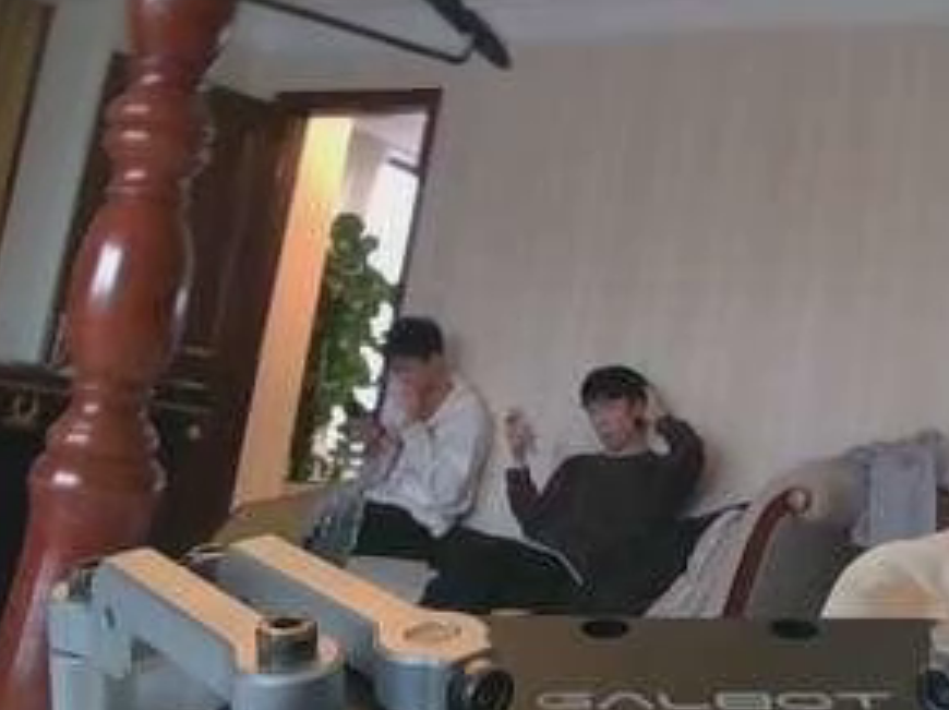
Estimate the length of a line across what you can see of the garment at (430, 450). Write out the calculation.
Real size ≈ 41.6 cm
Opposite edges: (412, 516), (446, 396)
Apparent size = √((446 − 412)² + (516 − 396)²) = 125 px
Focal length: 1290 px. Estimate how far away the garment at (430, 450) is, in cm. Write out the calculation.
Distance = focal length × real size ÷ apparent size = 1290 × 41.6 ÷ 125 = 429.3 cm
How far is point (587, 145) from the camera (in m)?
4.57
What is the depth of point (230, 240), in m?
5.29
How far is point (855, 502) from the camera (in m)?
3.14
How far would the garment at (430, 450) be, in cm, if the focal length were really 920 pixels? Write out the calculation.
Distance = focal length × real size ÷ apparent size = 920 × 41.6 ÷ 125 = 306.2 cm
